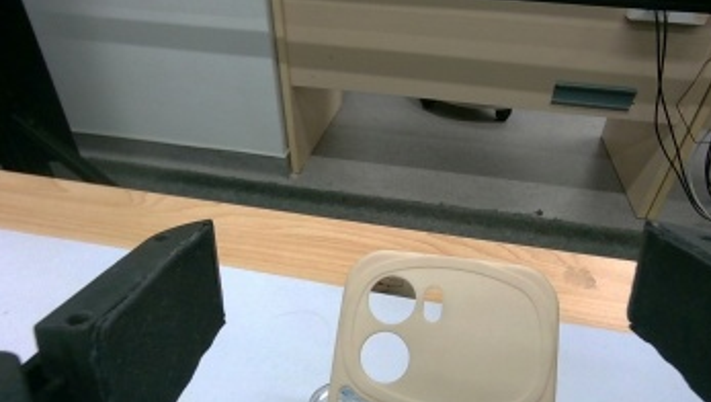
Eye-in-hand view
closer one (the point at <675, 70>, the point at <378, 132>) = the point at <675, 70>
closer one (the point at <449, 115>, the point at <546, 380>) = the point at <546, 380>
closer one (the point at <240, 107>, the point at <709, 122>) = the point at <709, 122>
